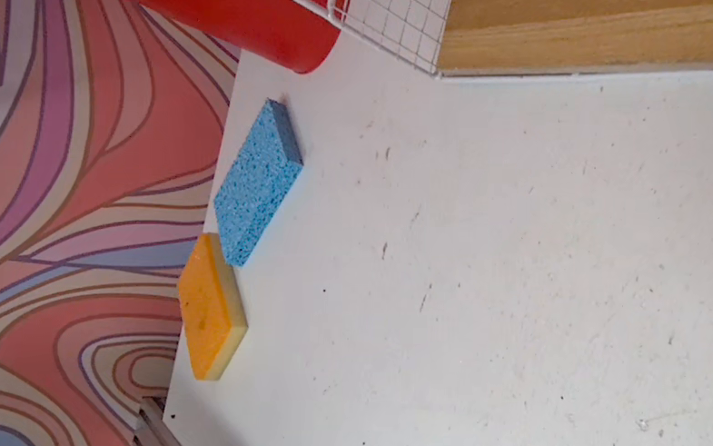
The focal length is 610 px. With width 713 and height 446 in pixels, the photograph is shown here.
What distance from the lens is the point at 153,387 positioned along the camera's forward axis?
0.759 m

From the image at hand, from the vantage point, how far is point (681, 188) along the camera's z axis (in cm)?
23.9

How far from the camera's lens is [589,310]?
0.266m

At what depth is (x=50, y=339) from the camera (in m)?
0.710

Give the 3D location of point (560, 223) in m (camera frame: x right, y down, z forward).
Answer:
(0.101, 0.000, 0.292)

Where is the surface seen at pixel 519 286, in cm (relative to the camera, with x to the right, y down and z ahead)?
(8.4, 3.1, 30.6)

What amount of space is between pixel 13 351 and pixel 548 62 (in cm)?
60.9

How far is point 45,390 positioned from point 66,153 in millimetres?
227

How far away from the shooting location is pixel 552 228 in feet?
0.971

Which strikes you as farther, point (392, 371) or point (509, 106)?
point (392, 371)

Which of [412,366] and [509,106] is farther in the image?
[412,366]

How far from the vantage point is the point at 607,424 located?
24.5cm

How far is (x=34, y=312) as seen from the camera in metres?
0.702

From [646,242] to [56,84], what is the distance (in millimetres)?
604

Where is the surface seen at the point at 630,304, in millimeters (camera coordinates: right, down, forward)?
(120, 33, 248)

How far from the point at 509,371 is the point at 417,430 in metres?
0.079

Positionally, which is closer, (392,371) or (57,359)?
(392,371)

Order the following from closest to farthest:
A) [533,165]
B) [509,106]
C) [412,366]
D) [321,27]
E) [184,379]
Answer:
[533,165] < [509,106] < [412,366] < [321,27] < [184,379]

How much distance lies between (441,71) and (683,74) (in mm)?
160

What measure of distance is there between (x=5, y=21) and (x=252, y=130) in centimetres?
24.4

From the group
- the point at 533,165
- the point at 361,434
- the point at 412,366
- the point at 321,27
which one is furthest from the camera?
the point at 321,27

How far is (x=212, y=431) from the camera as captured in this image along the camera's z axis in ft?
1.922

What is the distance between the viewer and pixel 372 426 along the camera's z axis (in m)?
0.389
